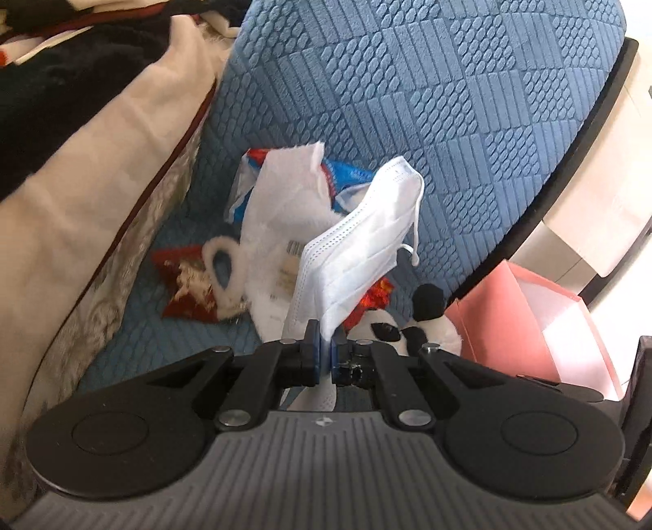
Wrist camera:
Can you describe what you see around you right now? I'm above a blue textured cushion or seat scattered with small items, including shiny wrappers, a white face mask and a black-and-white plush toy. A cream and dark blanket or fabric is bunched on the left, and an open pink box is on the right.
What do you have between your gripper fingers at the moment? A white face mask.
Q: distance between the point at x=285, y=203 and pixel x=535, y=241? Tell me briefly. About 0.846m.
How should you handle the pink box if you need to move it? Grip it gently by one wall so the thin sides don't get crushed.
